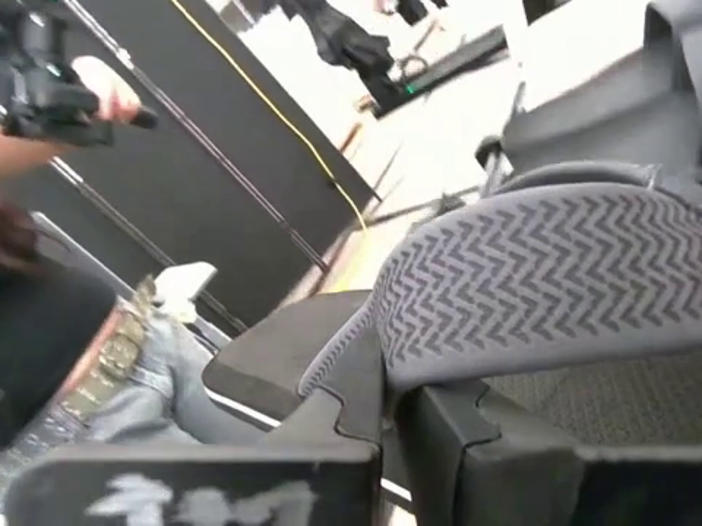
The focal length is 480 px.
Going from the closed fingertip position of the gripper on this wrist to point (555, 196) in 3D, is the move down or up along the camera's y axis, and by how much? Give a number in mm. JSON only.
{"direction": "up", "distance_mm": 31}

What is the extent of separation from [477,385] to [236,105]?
239.3 cm

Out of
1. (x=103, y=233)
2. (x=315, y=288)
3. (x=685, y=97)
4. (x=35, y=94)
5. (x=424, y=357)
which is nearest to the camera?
(x=424, y=357)

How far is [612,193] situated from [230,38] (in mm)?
2467

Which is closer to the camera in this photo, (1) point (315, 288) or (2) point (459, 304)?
(2) point (459, 304)

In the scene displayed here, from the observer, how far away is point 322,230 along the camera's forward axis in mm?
2603

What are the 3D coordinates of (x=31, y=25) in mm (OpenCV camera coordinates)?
(-320, -238, 460)

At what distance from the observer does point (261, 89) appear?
2.334 meters

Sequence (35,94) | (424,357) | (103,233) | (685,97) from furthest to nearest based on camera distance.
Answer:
(103,233) > (35,94) > (685,97) > (424,357)

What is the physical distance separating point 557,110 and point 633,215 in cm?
34.2

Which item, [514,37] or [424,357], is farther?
[514,37]

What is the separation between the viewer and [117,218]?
78.66 inches

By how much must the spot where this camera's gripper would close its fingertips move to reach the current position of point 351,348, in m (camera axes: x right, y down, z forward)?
(-0.008, -0.002, -0.017)

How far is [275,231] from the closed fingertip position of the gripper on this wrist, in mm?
2377

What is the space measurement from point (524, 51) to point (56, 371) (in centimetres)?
65.8

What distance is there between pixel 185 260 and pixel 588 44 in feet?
6.601

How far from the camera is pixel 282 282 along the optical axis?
2.492 m

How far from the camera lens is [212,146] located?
2.203 meters

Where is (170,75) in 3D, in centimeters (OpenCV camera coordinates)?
(-80.6, -83.8, 208.0)

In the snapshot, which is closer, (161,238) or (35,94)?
(35,94)

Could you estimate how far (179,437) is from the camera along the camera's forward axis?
674mm

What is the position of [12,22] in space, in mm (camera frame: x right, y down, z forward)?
(-335, -238, 454)

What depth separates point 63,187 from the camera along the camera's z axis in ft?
6.164

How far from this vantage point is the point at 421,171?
8.668 feet

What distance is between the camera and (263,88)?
2343mm

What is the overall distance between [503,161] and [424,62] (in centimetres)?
40.0

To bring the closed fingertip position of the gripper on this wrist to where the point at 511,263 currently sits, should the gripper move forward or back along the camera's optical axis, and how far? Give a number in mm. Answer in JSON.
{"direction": "back", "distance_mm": 24}
